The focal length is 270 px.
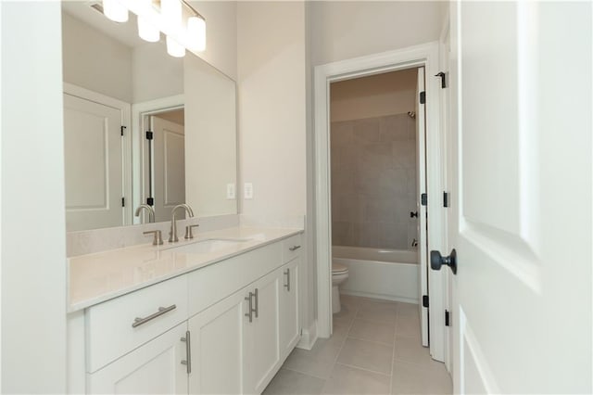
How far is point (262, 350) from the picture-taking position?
135cm

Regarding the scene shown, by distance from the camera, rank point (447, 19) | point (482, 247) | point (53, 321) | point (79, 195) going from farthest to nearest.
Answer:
point (447, 19) → point (79, 195) → point (53, 321) → point (482, 247)

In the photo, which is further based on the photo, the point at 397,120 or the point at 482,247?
the point at 397,120

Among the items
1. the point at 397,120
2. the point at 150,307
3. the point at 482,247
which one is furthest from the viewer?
the point at 397,120

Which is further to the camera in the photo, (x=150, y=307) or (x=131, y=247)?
(x=131, y=247)

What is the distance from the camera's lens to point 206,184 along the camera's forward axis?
1.89m

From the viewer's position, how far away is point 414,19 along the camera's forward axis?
1.84 meters

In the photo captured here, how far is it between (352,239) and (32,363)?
3519 mm

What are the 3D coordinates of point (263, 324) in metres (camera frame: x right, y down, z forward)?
(-0.17, 0.64, 1.37)

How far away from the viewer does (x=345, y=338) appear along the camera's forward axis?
2031 mm

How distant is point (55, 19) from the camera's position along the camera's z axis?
0.53 meters

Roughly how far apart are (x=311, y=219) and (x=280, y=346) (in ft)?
2.86

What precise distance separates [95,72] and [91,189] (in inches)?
20.8

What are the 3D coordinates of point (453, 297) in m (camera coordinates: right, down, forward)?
(0.43, 0.27, 0.73)

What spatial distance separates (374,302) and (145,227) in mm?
2244

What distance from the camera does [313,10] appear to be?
2.14m

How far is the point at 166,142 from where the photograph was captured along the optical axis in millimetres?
1612

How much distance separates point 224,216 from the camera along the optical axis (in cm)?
199

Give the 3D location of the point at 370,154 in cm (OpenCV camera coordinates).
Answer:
(100, -59, 366)

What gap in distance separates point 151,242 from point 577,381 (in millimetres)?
1578

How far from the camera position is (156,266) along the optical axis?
93 centimetres

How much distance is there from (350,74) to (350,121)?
178 cm

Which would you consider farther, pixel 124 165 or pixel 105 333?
pixel 124 165
